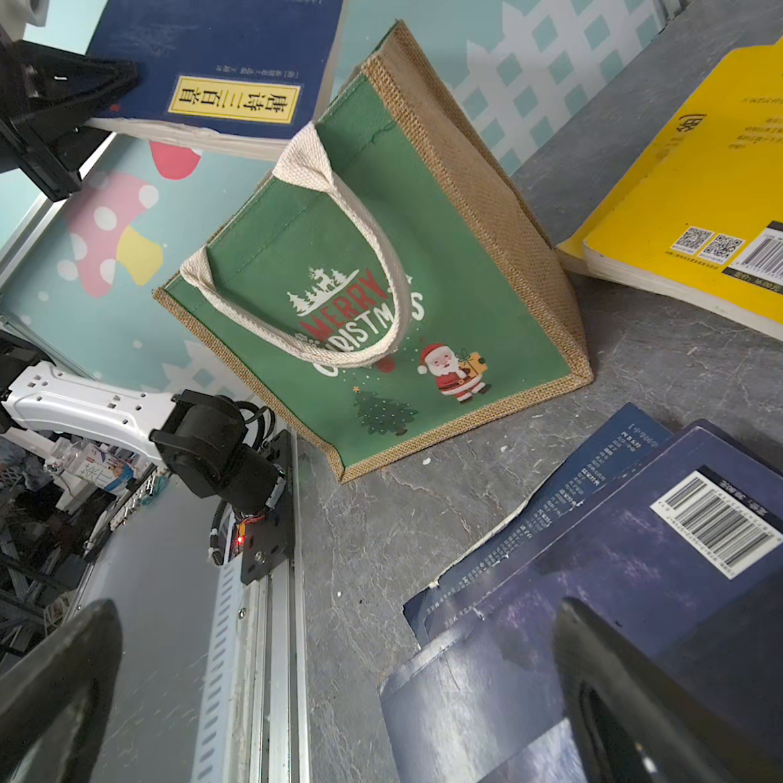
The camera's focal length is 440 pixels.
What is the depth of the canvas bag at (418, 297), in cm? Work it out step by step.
Physical span: about 24.5 cm
Opposite edges: (279, 161), (528, 406)
Apparent span = sqrt((528 - 279)^2 + (406 - 161)^2) = 349 px
Depth = focal length * physical span / apparent span = 440 * 24.5 / 349 = 30.9 cm
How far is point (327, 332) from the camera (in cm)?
35.7
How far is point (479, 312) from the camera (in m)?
0.313
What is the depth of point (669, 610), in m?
0.179
